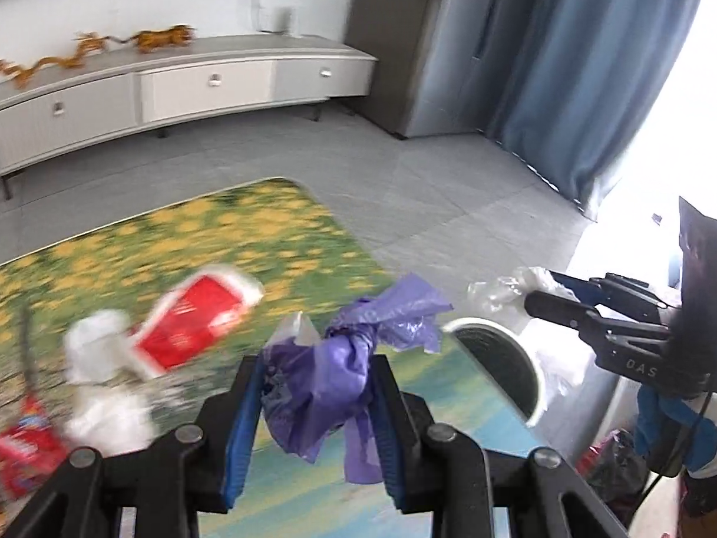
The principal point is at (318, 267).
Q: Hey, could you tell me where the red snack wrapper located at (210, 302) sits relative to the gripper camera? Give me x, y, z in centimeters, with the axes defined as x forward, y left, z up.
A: [29.8, 8.9, -2.7]
